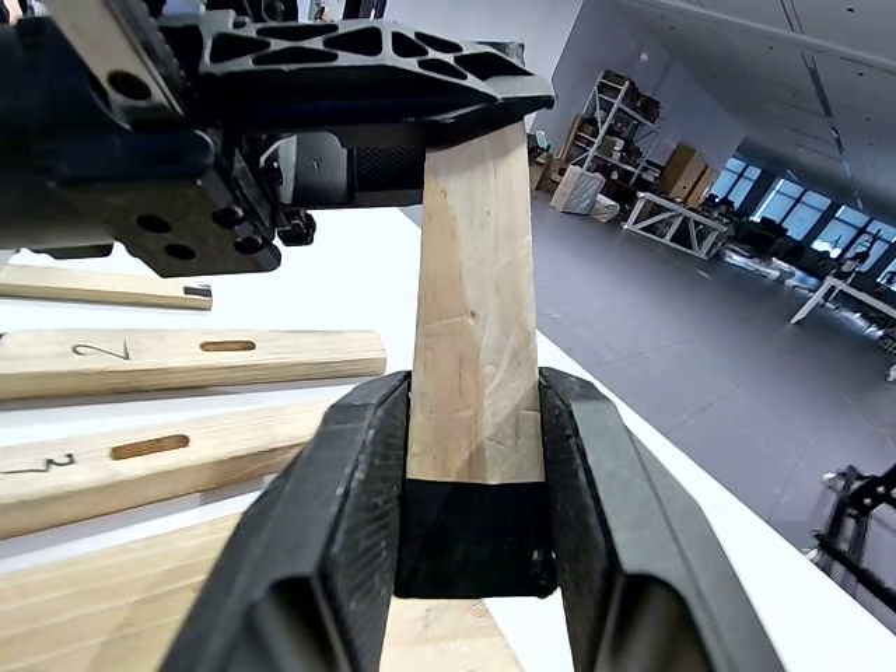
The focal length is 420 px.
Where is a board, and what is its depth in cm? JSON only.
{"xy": [63, 363], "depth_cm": 22.3}
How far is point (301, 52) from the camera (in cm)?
10.1
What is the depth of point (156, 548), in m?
0.168
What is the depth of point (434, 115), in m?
0.112
